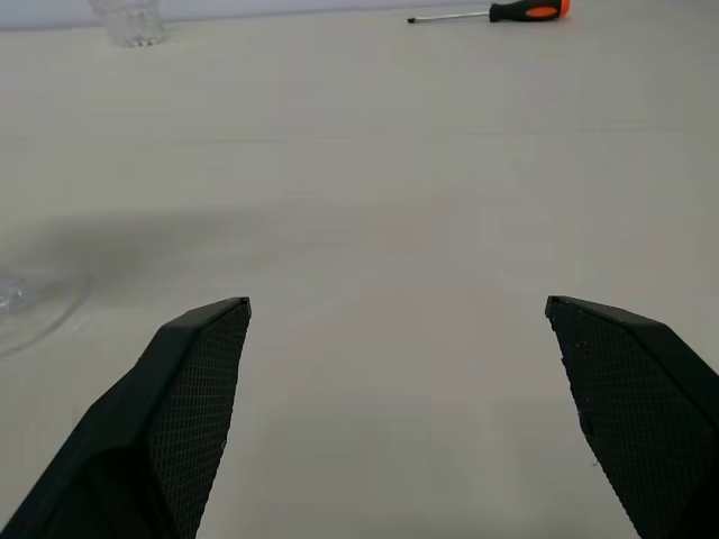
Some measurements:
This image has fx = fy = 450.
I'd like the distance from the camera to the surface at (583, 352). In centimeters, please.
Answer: 8.8 cm
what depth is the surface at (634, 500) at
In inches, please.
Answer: 2.8 in
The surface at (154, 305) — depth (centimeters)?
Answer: 20.7 cm
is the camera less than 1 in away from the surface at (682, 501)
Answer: No
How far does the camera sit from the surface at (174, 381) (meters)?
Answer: 0.064 m
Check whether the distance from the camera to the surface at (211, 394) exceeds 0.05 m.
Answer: Yes
